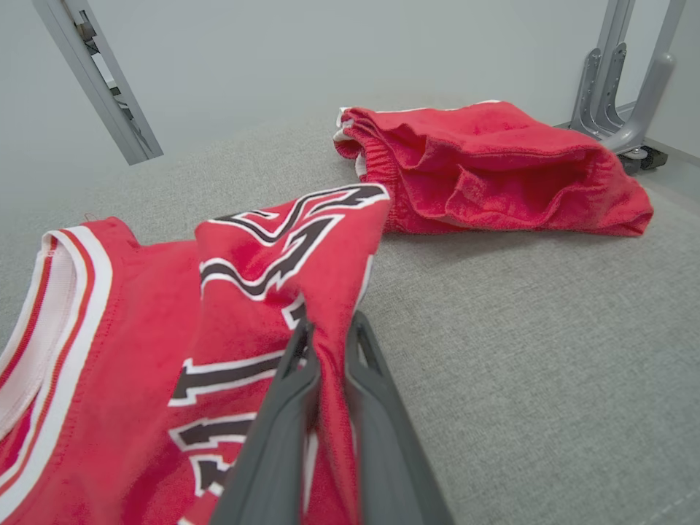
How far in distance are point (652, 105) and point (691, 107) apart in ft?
0.20

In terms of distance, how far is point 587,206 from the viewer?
182 mm

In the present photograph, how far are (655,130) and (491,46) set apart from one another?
0.35 metres

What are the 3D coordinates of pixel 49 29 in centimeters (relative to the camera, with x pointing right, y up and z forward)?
(-42.3, 33.0, 48.7)

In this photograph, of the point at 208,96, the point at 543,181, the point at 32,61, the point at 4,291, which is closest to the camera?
the point at 543,181

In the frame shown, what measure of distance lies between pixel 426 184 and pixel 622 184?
0.09 metres

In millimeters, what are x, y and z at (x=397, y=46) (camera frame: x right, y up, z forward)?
(86, 403, 704)

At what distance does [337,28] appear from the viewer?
659 mm

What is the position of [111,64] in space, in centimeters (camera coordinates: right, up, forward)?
(-38.2, 31.9, 56.7)

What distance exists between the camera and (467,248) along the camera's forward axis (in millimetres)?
204

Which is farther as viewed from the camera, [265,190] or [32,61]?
[32,61]

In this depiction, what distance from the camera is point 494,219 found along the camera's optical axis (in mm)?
182

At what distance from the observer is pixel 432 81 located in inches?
30.00

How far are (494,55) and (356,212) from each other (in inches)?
32.18

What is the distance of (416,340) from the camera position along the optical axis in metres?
0.16

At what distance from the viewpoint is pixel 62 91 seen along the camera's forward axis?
21.88 inches

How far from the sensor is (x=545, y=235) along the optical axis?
202 mm

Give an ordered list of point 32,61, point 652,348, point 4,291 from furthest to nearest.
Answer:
point 32,61 → point 4,291 → point 652,348

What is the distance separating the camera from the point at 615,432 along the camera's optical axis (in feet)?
0.41

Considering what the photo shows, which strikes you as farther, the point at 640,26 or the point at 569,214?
the point at 640,26

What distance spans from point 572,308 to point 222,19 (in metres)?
0.68

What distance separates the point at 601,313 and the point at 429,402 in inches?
3.48

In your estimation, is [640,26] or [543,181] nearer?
[543,181]
